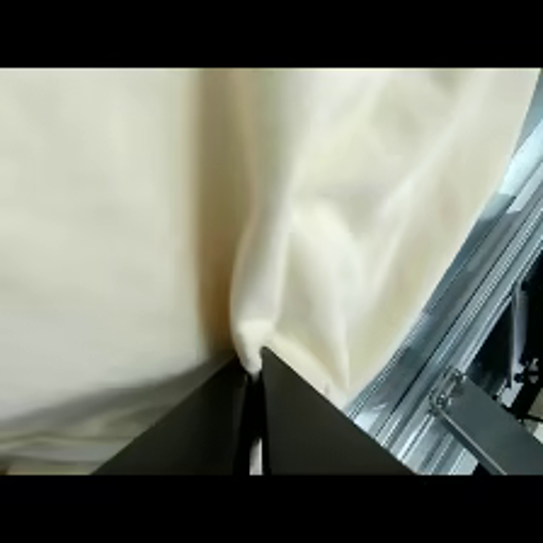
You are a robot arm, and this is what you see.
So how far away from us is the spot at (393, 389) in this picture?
That's 400 mm.
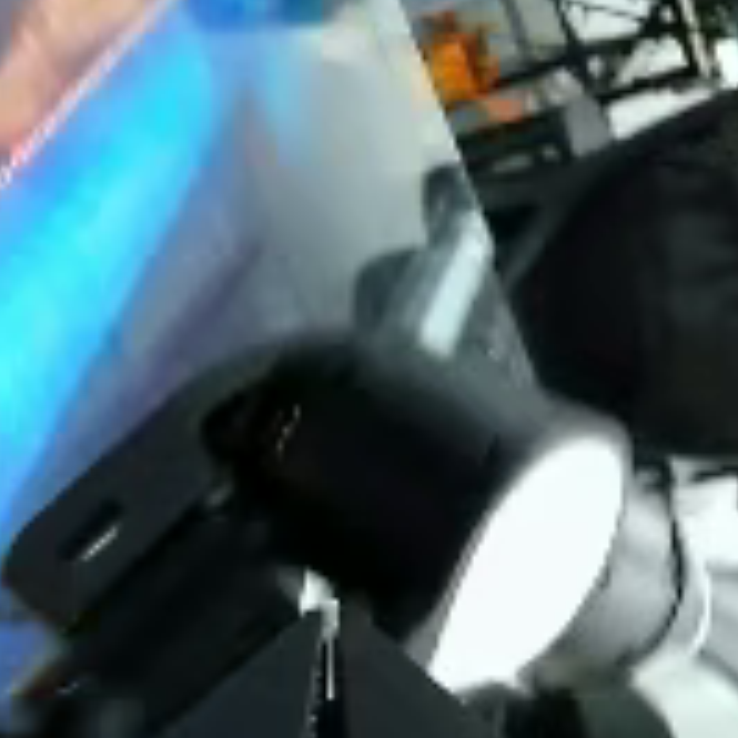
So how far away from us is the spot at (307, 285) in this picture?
That's 872 mm.
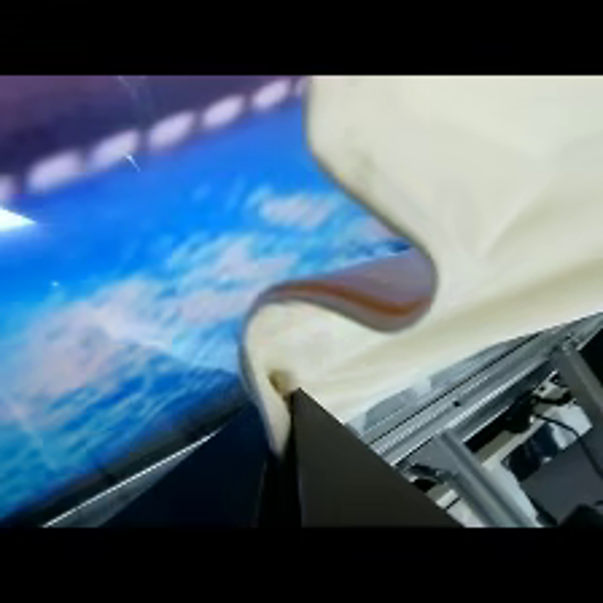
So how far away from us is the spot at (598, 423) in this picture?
That's 551 mm.
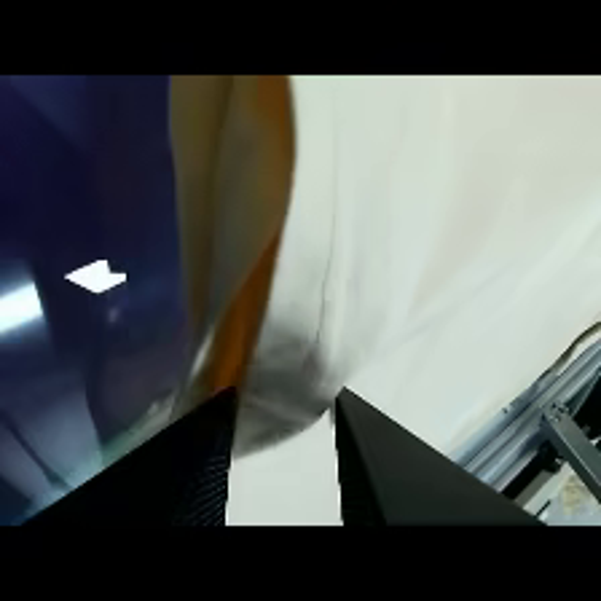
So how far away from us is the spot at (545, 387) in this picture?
That's 664 mm.
